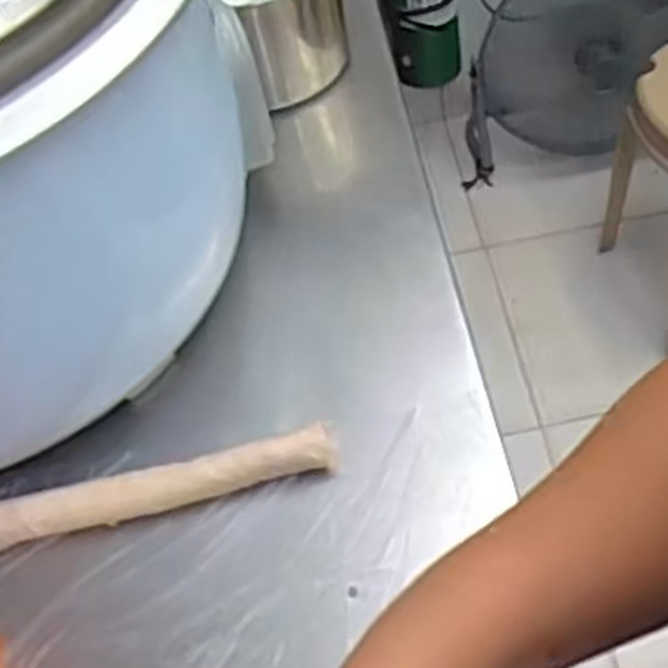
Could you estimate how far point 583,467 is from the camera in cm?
38.2

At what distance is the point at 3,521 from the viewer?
60.1 centimetres

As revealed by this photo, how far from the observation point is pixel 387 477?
23.95 inches

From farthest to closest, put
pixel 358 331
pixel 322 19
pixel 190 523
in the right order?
pixel 322 19, pixel 358 331, pixel 190 523

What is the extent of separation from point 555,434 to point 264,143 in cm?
101.1

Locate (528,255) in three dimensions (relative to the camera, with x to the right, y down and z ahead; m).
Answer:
(0.371, -0.150, 1.834)

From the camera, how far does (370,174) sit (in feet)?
2.523

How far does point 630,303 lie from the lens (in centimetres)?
171.7

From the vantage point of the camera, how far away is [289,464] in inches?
23.93

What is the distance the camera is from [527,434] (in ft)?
5.287

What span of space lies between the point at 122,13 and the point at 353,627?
343 millimetres

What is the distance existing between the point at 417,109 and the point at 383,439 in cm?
154.3

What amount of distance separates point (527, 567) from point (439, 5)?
1515 millimetres

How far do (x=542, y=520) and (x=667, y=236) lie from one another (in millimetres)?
1556

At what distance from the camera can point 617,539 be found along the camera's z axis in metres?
0.365

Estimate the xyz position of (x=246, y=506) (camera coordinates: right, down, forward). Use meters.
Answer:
(-0.050, 0.100, 0.608)

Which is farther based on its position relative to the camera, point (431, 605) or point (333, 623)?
point (333, 623)

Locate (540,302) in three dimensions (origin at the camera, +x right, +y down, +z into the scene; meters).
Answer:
(0.374, -0.058, 1.749)

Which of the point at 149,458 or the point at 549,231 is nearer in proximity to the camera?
the point at 149,458

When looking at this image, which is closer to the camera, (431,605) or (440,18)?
(431,605)

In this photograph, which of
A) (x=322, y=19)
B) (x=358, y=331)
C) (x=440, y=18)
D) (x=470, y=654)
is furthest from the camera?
(x=440, y=18)

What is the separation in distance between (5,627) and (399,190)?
1.294 ft

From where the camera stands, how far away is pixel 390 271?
2.309 ft
